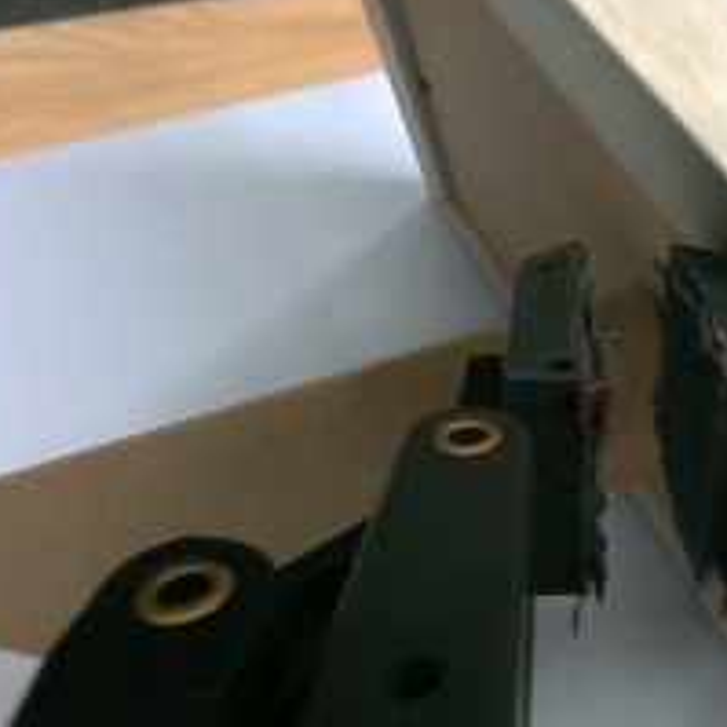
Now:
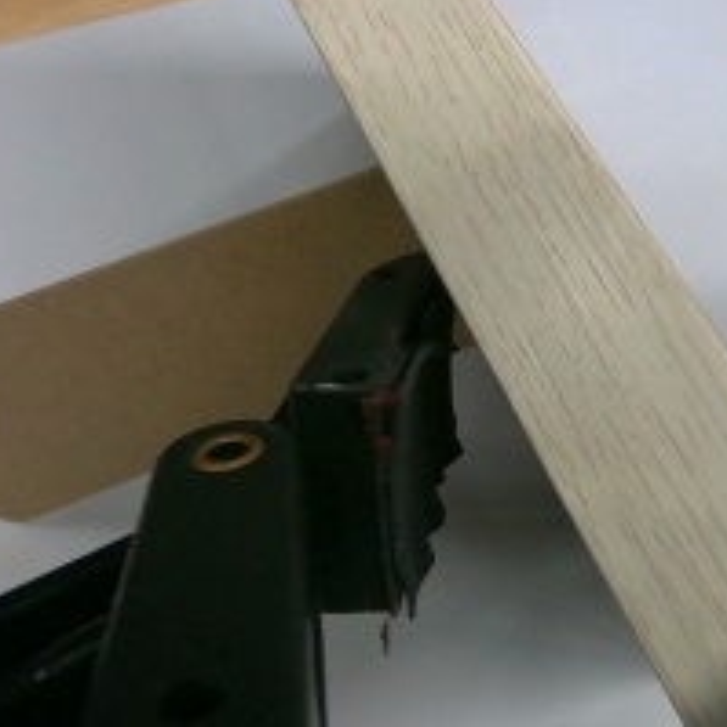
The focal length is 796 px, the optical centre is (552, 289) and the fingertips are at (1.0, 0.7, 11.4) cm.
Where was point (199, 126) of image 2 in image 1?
[262, 233]
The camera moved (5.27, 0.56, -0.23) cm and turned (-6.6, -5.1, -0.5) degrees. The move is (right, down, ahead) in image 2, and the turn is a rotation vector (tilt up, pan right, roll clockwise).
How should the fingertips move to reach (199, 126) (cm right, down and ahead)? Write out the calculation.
In image 1: (262, 233)
Lens distortion: small
Corrected for the turn = (262, 233) rotated by (6.6, 5.1, 0.5) degrees = (337, 140)
Parallax in x = 337 - 199 = 138 px
Pixels from centre = 337 - 552 = -215 px
Depth = (focal length * move right - pixels from centre * move ahead) / parallax = (796 * 5.27 - (-215) * (-0.23)) / 138 = (4194.92 - 49.45) / 138 = 4145.47 / 138 = 30.0 cm
Right of the camera = (x - centre x) * depth / focal length = (199 - 552) * 30.0 / 796 = -13.3 cm
Down from the camera = (y - centre y) * depth / focal length = (126 - 289) * 30.0 / 796 = -6.1 cm
From the fingertips = (right, down, depth) - fingertips = (-13.3, -6.1, 30.0) - (1.0, 0.7, 11.4) = (-14.3, -6.8, 18.6) cm
Between the fingers? no
